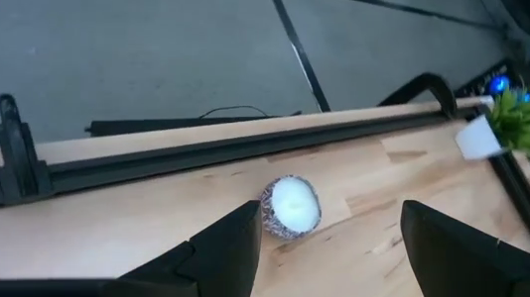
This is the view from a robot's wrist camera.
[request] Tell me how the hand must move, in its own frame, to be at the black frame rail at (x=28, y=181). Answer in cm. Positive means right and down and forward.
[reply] -19.6, 3.1, 9.9
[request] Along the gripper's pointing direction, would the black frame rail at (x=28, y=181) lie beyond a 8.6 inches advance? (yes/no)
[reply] no
